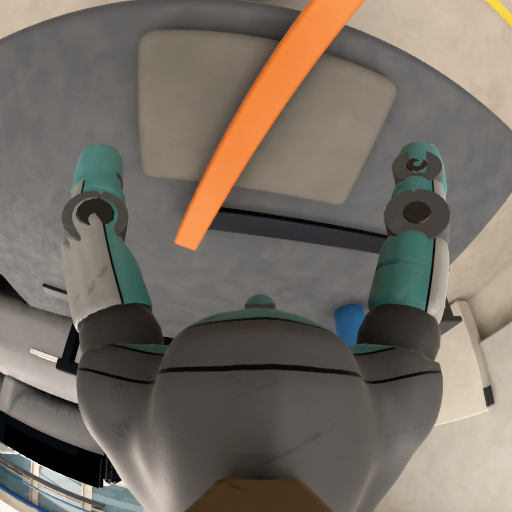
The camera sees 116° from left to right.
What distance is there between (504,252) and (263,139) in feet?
10.999

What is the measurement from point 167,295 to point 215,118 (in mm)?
384

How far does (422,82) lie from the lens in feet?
0.578

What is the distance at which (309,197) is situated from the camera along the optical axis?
272 millimetres

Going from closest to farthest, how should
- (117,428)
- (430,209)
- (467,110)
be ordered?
(117,428) < (430,209) < (467,110)

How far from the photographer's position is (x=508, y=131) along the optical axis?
189mm

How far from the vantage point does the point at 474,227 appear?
12.84 inches

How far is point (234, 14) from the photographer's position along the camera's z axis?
0.145 m

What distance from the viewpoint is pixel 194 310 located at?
0.539m

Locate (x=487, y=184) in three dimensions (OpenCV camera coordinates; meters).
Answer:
(0.352, -0.109, 0.257)

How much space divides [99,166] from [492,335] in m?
3.645

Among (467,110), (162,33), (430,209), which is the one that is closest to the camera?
(430,209)

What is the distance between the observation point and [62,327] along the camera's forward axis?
1.291 meters

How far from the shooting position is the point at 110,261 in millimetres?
61

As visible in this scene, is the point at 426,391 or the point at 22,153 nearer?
the point at 426,391

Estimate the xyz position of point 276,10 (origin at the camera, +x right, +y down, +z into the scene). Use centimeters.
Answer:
(1.8, -21.4, 14.5)

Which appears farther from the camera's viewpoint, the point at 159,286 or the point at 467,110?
the point at 159,286

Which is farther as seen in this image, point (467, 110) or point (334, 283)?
point (334, 283)

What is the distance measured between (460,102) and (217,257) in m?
0.405

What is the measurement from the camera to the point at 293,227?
32.8cm

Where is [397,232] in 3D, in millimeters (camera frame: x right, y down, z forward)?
(43, -7, 68)

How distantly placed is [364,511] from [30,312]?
210.8 cm

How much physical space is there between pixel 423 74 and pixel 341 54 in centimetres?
9.3
